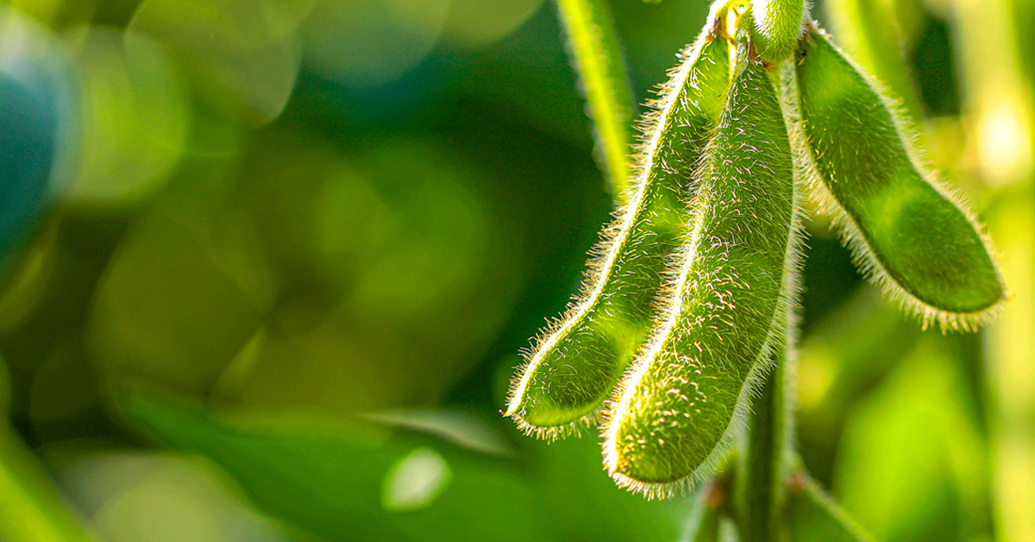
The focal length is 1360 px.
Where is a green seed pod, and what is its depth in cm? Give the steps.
Position in the image: (715, 300)
Opposite edges: (653, 496), (765, 67)
Apparent span = √((765 − 653)² + (496 − 67)²) = 443 px
Real span ≈ 4.7 cm
Depth = focal length × real span ÷ apparent span = 1360 × 4.7 ÷ 443 = 14.4 cm
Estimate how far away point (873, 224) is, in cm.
15.3
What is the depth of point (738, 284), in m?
0.145
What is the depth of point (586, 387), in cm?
15.2
